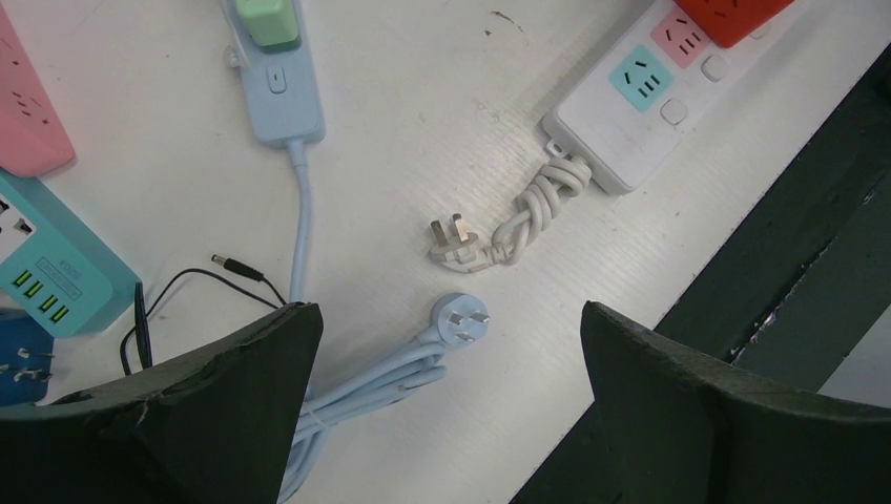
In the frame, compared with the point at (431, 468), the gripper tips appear higher.
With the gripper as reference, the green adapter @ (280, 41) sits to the left.
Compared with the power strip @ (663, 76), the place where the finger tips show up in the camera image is lower.
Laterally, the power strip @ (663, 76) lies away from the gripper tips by 13.9 centimetres right.
